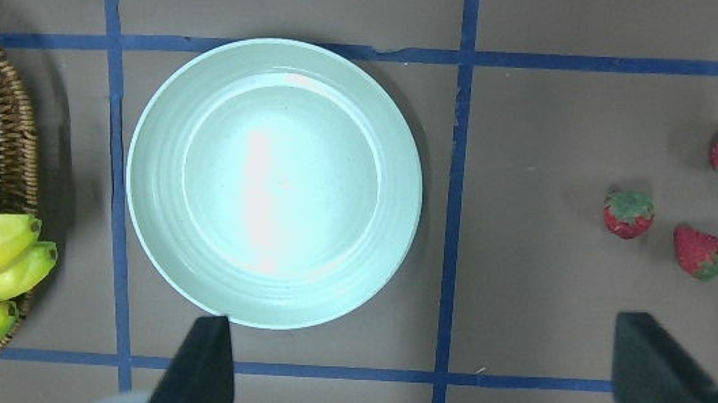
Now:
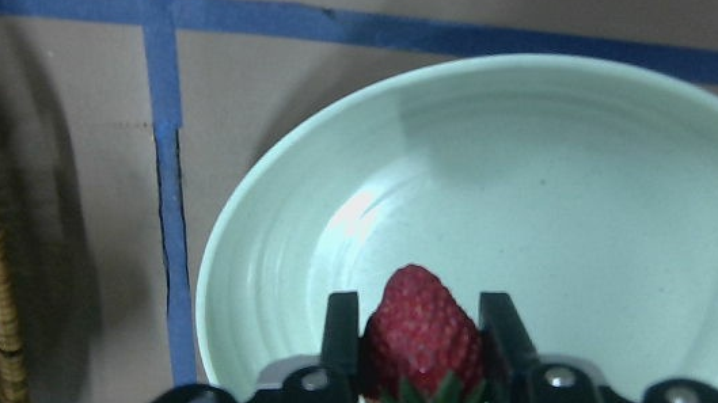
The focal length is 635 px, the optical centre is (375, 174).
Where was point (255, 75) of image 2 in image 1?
[157, 68]
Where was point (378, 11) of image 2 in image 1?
[209, 36]
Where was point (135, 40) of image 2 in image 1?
[103, 56]
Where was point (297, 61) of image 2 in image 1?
[176, 60]
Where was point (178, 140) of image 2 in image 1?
[121, 104]
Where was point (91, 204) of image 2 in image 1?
[76, 143]
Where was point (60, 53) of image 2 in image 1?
[68, 65]
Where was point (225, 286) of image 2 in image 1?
[142, 167]
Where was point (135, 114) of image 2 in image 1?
[101, 92]
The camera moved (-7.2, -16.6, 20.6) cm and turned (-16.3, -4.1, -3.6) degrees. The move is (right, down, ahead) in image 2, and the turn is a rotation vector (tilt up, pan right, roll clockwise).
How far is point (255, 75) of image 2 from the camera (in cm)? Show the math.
In image 1: (157, 68)
Lens distortion: small
Without the rotation = (157, 68) rotated by (16.3, 4.1, 3.6) degrees = (202, -141)
Disparity in y = -141 - 75 = -216 px
Pixels from centre = -141 - 174 = -315 px
Depth = (focal length * move down - pixels from centre * move ahead) / disparity = (635 * (-16.6) - (-315) * 20.6) / (-216) = (-10541 - (-6489)) / (-216) = -4052 / (-216) = 18.8 cm
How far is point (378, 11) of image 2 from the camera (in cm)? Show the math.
In image 1: (209, 36)
Lens distortion: small
Without the rotation = (209, 36) rotated by (16.3, 4.1, 3.6) degrees = (257, -178)
Disparity in y = -178 - 11 = -189 px
Pixels from centre = -178 - 174 = -352 px
Depth = (focal length * move down - pixels from centre * move ahead) / disparity = (635 * (-16.6) - (-352) * 20.6) / (-189) = (-10541 - (-7251.2)) / (-189) = -3289.8 / (-189) = 17.4 cm
